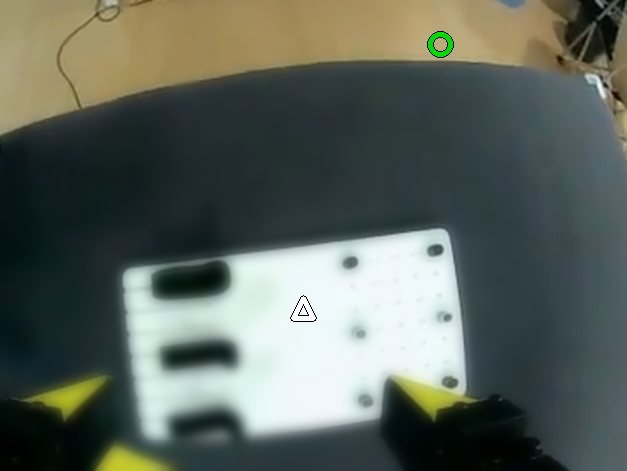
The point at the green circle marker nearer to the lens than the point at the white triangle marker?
No.
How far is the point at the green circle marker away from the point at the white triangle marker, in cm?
137.1 cm.
